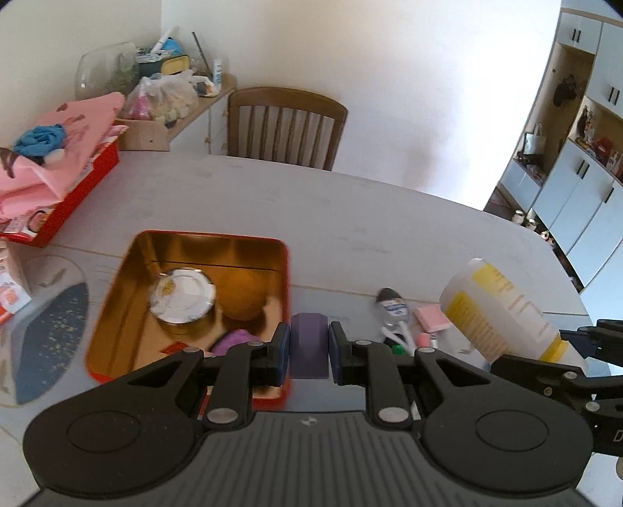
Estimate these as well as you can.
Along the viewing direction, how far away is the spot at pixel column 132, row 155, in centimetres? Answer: 53.8
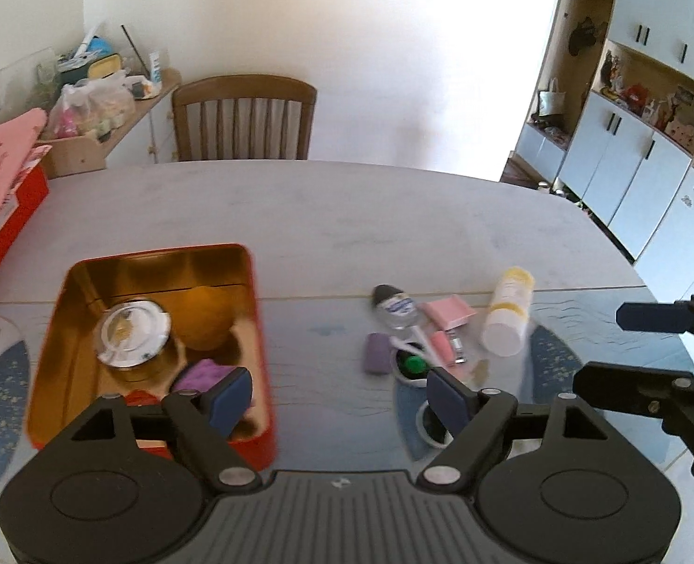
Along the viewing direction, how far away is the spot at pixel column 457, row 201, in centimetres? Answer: 53.8
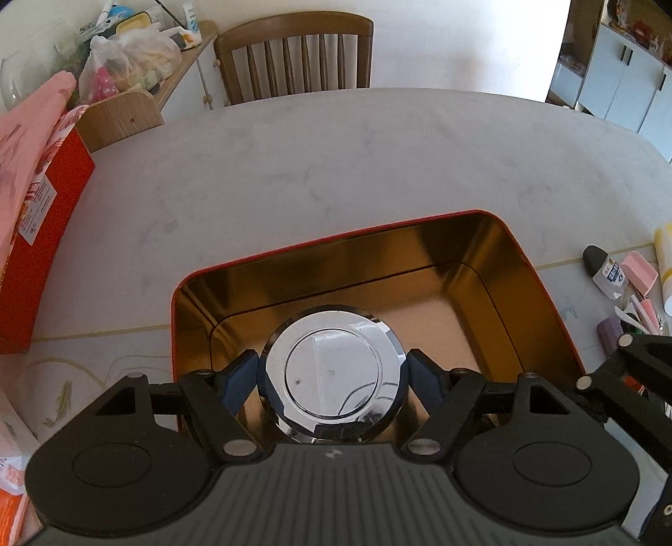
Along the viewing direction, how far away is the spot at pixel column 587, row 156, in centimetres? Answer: 29.7
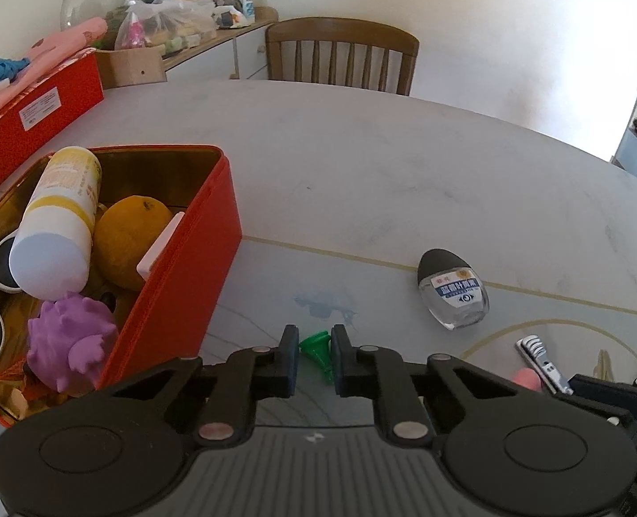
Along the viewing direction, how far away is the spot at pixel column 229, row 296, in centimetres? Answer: 18.9
